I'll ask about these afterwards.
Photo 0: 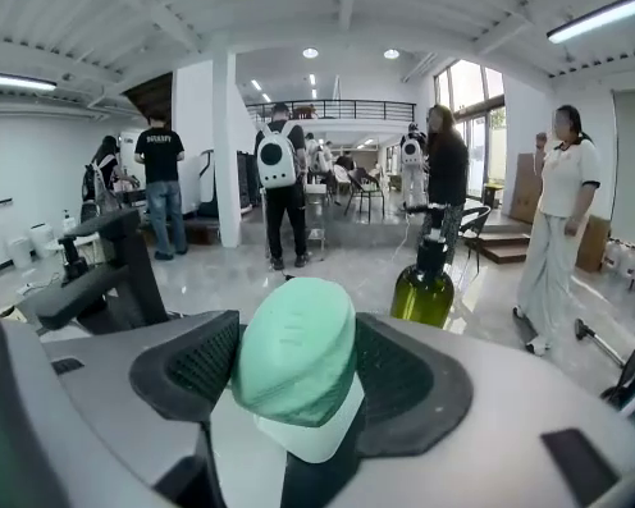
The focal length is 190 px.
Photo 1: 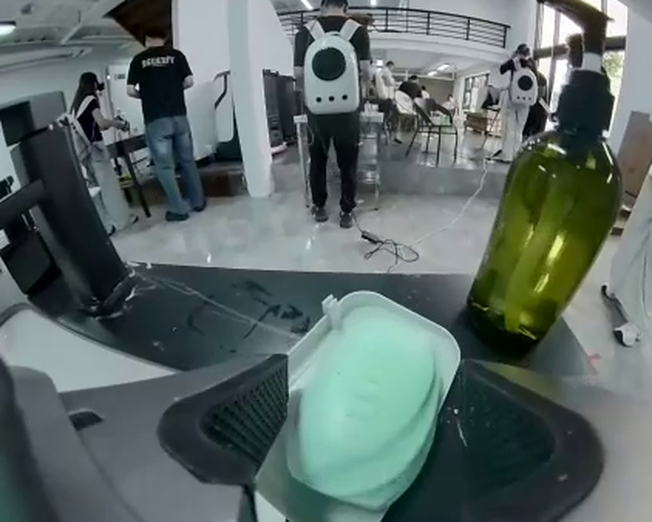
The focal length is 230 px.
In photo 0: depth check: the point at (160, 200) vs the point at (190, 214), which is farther point at (190, 214)
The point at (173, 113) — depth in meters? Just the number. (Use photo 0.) 1.90
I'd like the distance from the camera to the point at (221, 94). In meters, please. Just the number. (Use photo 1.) 2.31
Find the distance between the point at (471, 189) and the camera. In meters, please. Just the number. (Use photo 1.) 2.04
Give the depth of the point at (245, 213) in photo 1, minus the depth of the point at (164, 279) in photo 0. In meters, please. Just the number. 0.51
